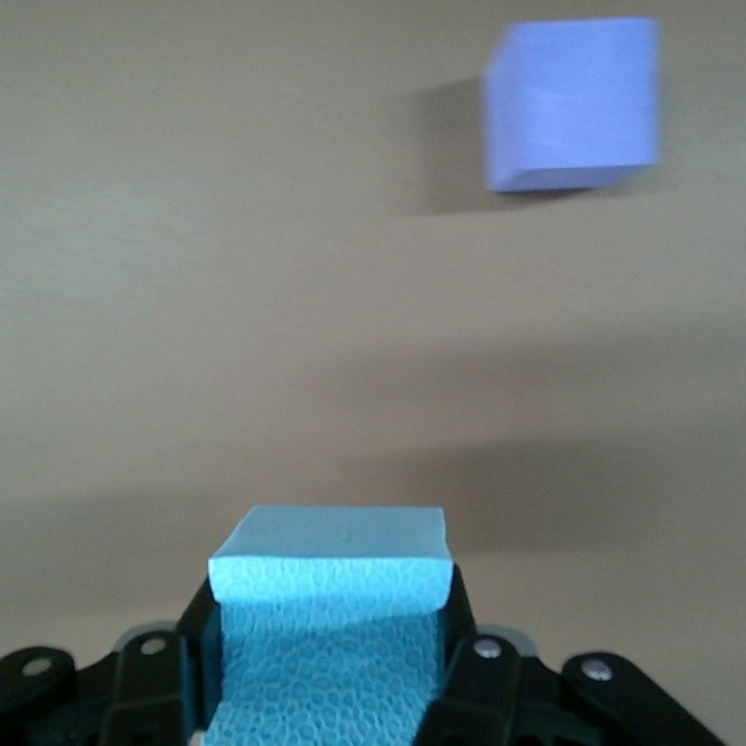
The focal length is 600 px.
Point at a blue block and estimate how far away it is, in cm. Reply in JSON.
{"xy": [571, 86], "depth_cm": 25.4}
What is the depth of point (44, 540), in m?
0.333
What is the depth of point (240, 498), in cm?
33.5
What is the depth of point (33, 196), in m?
0.308
